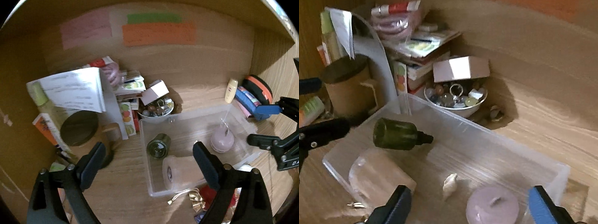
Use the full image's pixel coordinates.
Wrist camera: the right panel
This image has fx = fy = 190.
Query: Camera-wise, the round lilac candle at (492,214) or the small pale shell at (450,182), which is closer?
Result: The round lilac candle
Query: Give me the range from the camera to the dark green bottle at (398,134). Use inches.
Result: Approx. 9.4 in
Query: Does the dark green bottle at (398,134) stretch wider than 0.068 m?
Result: Nope
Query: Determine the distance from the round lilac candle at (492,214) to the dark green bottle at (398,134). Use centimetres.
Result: Approx. 15.5 cm
